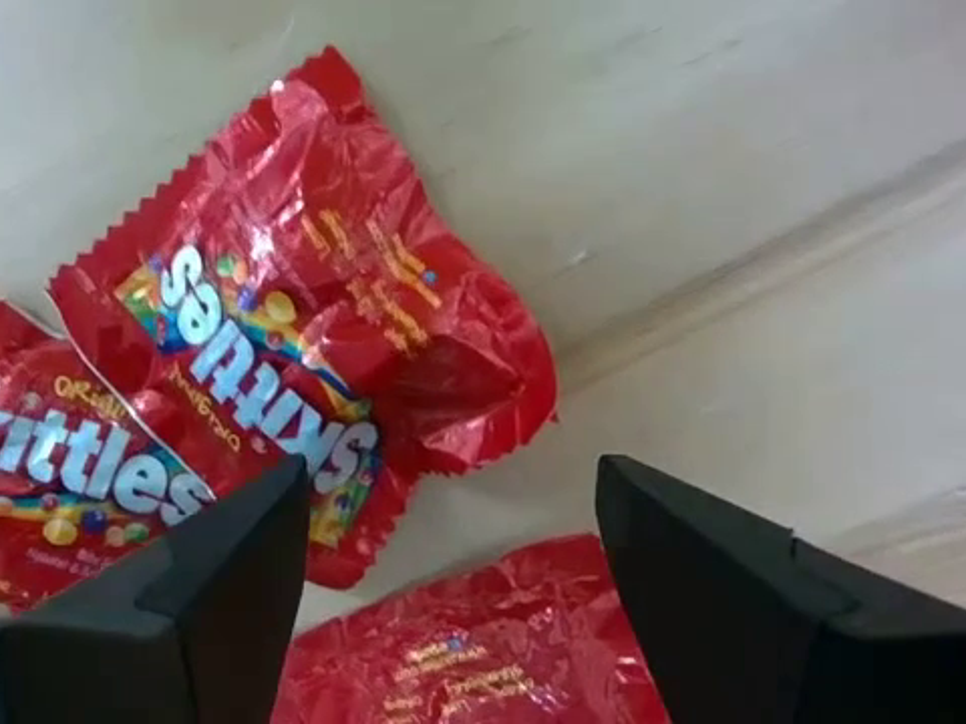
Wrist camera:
> in my own camera frame should I move up or down so I'm pointing straight at the red sweet packet at <294, 322>
Answer in a sentence.
To point right at the red sweet packet at <294, 322>, the image-frame shift for the gripper is up.
> How far does the arm still need to advance before the fingertips are even with the red sweet packet at <294, 322>, in cm? Answer in a sentence.
Along the tool axis, the red sweet packet at <294, 322> sits beyond the tool tip by 0.9 cm.
> Operator question: is the red sweet packet at <294, 322> to the gripper's left in this view?
yes
